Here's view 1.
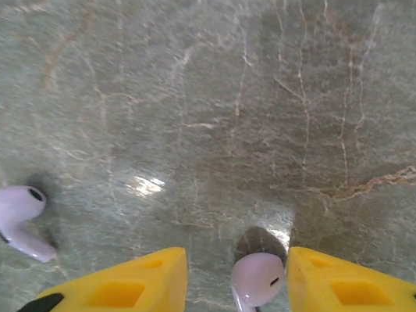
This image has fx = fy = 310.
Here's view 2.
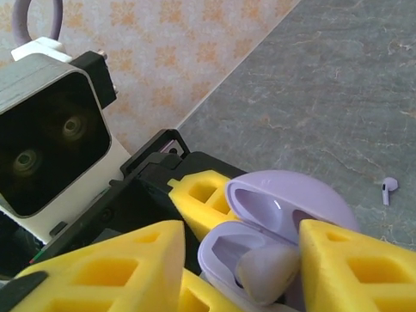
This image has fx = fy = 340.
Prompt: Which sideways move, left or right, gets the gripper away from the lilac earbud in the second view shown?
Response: left

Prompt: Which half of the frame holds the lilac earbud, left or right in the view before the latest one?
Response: left

